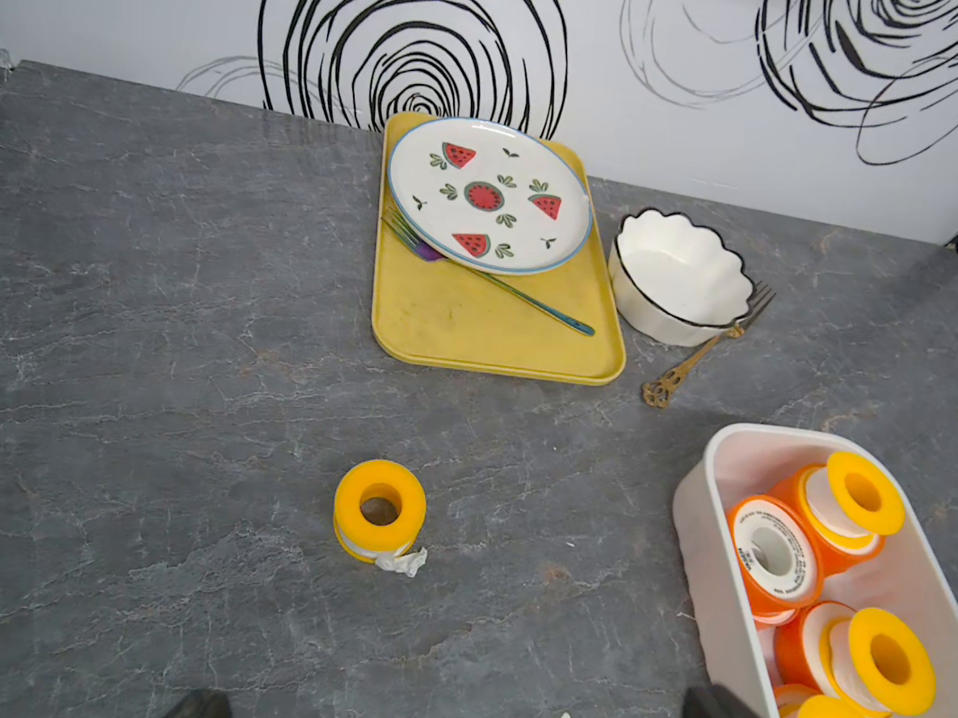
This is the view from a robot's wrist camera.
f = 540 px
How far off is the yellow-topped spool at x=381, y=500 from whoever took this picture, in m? The yellow-topped spool at x=381, y=500 sits about 0.369 m away.
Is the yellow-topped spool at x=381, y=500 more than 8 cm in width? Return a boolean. false
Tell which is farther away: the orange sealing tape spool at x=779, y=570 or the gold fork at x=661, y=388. That's the gold fork.
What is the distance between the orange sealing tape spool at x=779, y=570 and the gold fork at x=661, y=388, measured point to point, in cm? About 16.8 cm.
